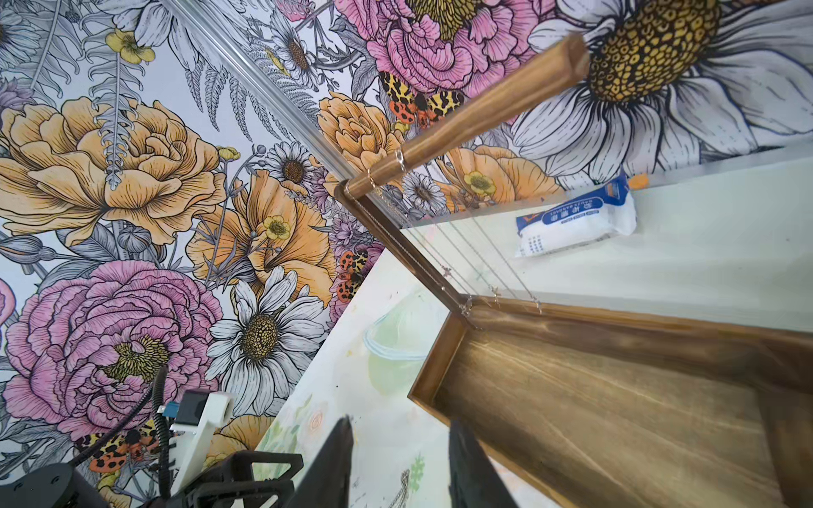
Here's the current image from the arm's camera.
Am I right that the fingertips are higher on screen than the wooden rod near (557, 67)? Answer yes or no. No
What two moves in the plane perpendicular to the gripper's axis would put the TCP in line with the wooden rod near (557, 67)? Right: 6.0 centimeters, then up: 10.3 centimeters
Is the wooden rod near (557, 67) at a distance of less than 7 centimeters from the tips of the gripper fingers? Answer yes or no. No
